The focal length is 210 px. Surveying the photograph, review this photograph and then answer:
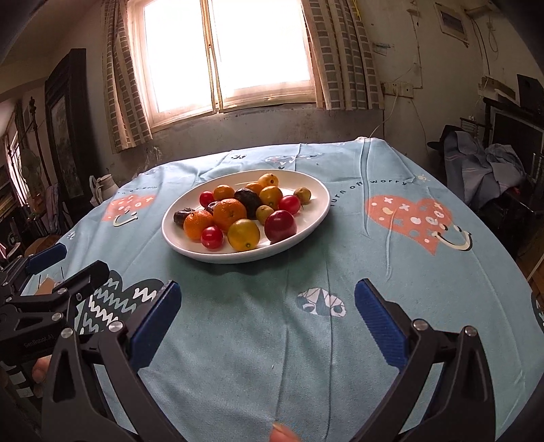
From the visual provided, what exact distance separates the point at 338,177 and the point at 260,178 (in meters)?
0.15

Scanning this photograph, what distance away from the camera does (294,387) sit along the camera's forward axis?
115mm

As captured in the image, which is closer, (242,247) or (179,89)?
(242,247)

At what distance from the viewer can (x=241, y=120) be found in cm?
105.5

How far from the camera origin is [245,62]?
2.907ft

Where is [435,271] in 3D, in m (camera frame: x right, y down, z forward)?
(0.175, 0.052, 0.165)

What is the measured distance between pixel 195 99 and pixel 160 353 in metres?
1.25

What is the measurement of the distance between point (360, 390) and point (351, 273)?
117 millimetres

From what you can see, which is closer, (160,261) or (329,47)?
(160,261)

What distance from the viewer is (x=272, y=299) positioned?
189 millimetres

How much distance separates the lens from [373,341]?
5.13 inches

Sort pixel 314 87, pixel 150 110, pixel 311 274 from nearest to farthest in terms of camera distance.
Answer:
pixel 311 274 → pixel 314 87 → pixel 150 110

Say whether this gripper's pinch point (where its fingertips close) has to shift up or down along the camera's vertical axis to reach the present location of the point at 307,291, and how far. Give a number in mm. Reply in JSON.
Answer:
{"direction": "down", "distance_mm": 30}

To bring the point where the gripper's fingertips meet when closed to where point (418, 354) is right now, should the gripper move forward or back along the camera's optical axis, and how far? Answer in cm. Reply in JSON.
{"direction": "back", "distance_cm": 8.3}

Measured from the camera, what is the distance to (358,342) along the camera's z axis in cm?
13.4

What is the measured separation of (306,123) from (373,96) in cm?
39.8

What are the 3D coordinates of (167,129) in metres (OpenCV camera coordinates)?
(-0.637, -0.580, 1.097)

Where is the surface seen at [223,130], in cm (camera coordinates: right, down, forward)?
(-26.1, -52.1, 109.1)

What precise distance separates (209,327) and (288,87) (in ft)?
3.72

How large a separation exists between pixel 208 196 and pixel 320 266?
0.23 meters

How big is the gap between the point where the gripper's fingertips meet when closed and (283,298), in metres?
0.07

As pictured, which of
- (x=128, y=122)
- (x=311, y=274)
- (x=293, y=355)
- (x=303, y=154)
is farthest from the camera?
(x=128, y=122)

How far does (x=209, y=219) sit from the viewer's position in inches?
10.77

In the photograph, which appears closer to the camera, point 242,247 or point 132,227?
point 242,247

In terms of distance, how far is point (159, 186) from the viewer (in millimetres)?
485

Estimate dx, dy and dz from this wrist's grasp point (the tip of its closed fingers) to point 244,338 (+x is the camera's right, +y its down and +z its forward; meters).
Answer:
(-0.022, 0.063, 0.029)

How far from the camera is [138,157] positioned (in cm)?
118.2
